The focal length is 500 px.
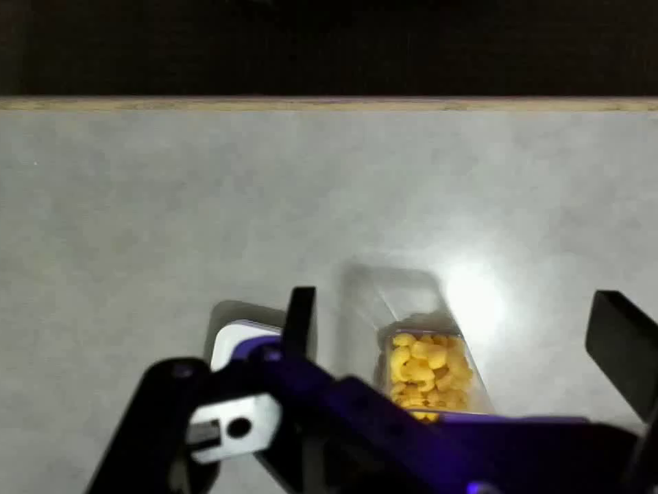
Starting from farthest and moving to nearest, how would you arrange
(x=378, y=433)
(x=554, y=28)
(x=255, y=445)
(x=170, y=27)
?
(x=170, y=27)
(x=554, y=28)
(x=255, y=445)
(x=378, y=433)

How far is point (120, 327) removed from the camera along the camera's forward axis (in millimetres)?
587

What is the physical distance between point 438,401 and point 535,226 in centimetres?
21.1

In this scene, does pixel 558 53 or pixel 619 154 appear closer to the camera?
pixel 619 154

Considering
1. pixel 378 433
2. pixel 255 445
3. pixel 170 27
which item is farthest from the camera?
pixel 170 27

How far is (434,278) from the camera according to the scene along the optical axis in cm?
54.0

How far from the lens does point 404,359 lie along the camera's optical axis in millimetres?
533

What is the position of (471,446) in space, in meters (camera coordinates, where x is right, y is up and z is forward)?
(0.024, -0.033, 0.083)

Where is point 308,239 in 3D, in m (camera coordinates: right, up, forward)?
(-0.021, 0.008, 0.535)

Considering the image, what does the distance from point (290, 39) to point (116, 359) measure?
0.852m

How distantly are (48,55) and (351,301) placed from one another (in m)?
1.093

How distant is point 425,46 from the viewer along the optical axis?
1.151 m

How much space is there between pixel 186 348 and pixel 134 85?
876mm

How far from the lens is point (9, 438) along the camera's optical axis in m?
0.655

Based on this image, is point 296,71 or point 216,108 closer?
point 216,108

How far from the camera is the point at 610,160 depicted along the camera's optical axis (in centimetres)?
48.5

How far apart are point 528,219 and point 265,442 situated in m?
0.458

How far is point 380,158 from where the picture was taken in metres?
0.501

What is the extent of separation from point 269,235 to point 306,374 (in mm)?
436

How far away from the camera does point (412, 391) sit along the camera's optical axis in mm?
532

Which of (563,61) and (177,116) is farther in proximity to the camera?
(563,61)

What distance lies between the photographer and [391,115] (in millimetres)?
487

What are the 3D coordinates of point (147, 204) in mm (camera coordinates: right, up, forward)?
(-187, 44, 535)
